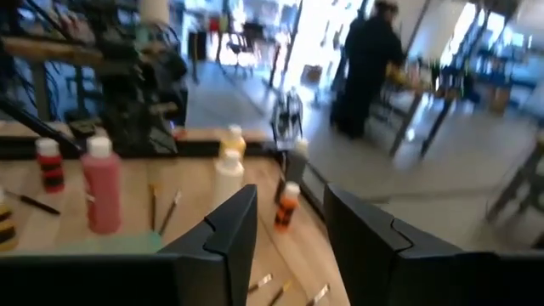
Prompt: Which is the closer of the two, the point at (144,235) or the point at (243,274)?
Response: the point at (243,274)

Prompt: Ranking the point at (61,139) and the point at (274,43) by distance from the camera, which comes out farther?
Response: the point at (274,43)

Prompt: distance camera the point at (178,244)
(Unit: centimeters)
Response: around 6.2 cm

